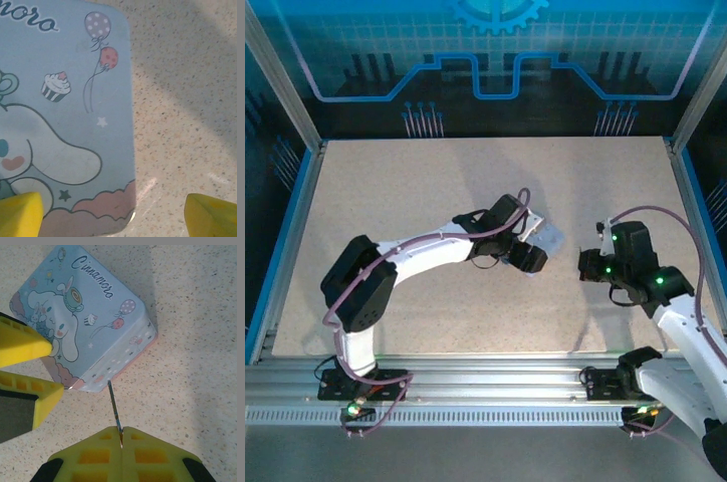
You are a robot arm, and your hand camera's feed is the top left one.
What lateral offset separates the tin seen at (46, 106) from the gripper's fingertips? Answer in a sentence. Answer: Seen from the wrist camera, the tin seen at (46, 106) is offset from the fingertips by 3.4 cm to the left.
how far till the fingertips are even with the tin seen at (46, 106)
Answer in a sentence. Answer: The tin seen at (46, 106) lies ahead of the gripper tips, along the gripper axis, by 2.9 cm.
